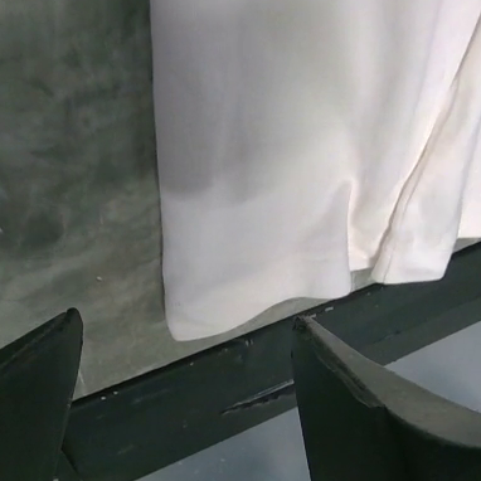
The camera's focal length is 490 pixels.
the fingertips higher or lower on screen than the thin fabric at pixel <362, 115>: lower
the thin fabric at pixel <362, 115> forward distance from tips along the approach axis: 7.5 cm
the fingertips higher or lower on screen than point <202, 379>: higher
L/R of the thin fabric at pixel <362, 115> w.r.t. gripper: right
